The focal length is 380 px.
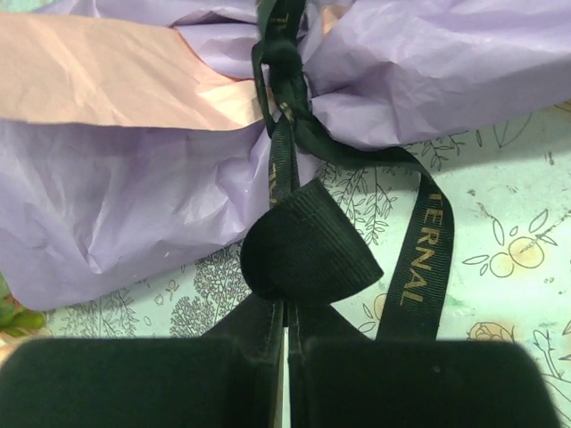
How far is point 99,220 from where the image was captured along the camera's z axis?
0.193 m

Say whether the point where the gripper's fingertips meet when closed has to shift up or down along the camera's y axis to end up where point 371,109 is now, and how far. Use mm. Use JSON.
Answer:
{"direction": "up", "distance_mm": 61}

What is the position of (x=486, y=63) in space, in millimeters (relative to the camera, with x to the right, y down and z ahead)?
(60, -45, 113)

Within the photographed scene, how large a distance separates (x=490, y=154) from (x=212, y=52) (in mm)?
139

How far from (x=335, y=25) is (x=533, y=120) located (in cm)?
9.1

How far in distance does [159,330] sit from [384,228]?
15.1 cm

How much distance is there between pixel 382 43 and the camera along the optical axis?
0.129m

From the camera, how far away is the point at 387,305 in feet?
0.549

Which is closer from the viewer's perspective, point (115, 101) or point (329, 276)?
point (329, 276)

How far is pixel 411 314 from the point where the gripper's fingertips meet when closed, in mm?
58

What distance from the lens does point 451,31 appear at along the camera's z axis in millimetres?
117

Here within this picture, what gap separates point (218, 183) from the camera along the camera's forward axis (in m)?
0.186

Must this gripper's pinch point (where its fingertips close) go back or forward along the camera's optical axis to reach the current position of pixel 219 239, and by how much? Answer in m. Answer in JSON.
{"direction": "forward", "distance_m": 0.039}

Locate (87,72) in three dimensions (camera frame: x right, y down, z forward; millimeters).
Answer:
(-79, -57, 155)

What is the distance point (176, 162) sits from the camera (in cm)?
18.8

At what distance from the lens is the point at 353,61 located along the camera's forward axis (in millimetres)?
138

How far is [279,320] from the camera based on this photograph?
0.289 feet

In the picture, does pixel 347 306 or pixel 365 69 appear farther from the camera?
pixel 347 306

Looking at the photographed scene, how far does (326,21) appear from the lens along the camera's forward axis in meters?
0.154

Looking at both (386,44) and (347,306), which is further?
(347,306)

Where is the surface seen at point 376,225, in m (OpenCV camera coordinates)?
(0.043, 0.005, 0.180)

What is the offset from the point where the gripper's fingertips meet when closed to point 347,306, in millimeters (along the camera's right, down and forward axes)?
(27, 23, 30)

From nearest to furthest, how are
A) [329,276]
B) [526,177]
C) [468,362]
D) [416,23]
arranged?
1. [468,362]
2. [329,276]
3. [416,23]
4. [526,177]

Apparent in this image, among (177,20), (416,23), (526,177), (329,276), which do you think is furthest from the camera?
(177,20)

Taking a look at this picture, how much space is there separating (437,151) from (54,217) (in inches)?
7.18

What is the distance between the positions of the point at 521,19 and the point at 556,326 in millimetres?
107

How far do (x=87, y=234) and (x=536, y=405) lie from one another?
203 millimetres
